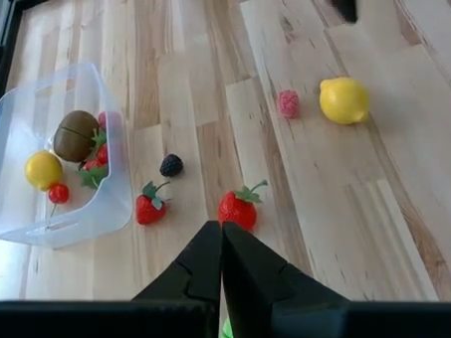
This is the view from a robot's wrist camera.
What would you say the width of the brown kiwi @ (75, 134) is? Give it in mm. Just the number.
49
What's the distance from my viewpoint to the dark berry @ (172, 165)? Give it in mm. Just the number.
349
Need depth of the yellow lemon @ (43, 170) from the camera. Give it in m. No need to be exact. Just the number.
0.38
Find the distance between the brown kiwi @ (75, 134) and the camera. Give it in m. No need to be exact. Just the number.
0.38
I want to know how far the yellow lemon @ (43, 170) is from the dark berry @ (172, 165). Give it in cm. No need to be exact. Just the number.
16
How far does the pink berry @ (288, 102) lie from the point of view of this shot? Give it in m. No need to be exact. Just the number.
0.34
